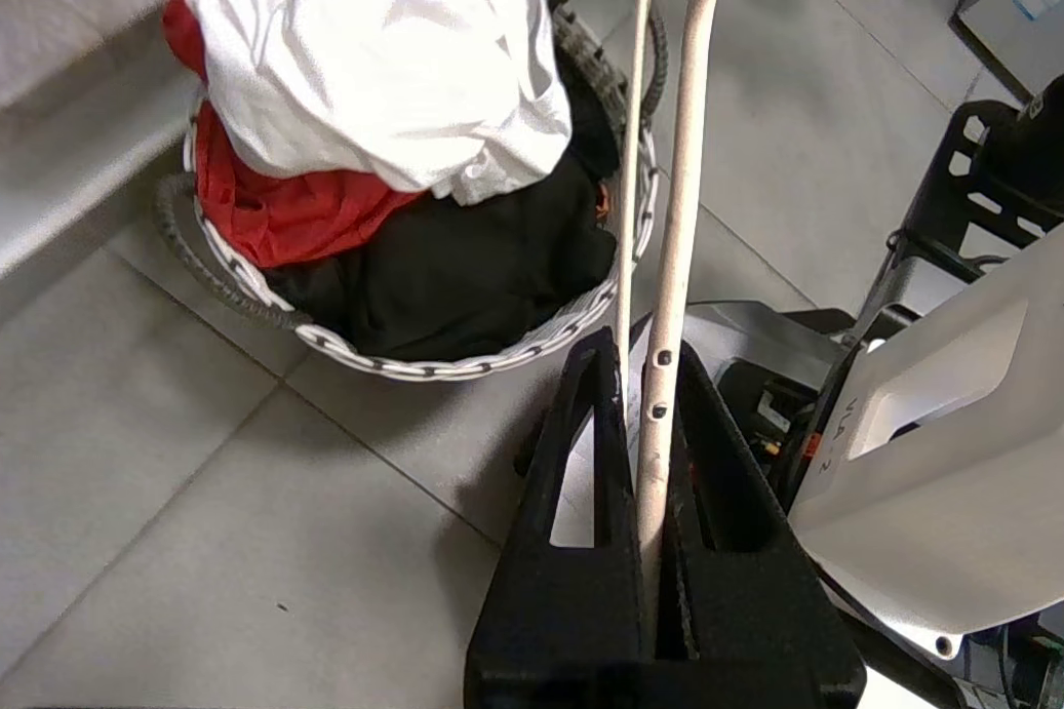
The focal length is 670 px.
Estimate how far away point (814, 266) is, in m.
1.093
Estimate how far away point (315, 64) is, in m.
0.389
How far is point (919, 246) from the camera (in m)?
0.668
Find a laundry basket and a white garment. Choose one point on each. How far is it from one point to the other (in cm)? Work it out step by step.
Laundry basket: pixel (257, 306), depth ≈ 42.9 cm
White garment: pixel (402, 90), depth ≈ 42.4 cm
Offset in the image plane ≈ 16.7 cm
Depth offset = 42.9 - 42.4 = 0.5 cm
Total distance = sqrt(offset in the image plane^2 + depth offset^2) = sqrt(16.7^2 + 0.5^2) = 16.7 cm
